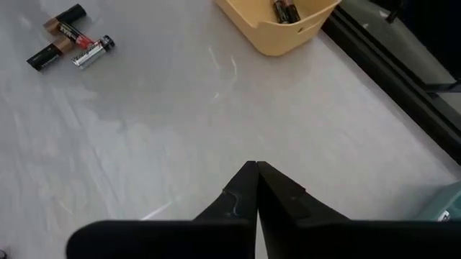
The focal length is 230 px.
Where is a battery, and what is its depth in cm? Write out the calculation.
Position in the image: (98, 49)
Opposite edges: (75, 65), (111, 39)
Apparent size = √((111 - 75)² + (65 - 39)²) = 44 px
Real size ≈ 4.8 cm
Distance = focal length · real size / apparent size = 230 · 4.8 / 44 = 25.1 cm
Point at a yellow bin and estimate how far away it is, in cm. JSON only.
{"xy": [274, 38], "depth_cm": 23.9}
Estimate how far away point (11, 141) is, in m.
0.229
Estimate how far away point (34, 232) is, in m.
0.200
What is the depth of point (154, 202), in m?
0.212
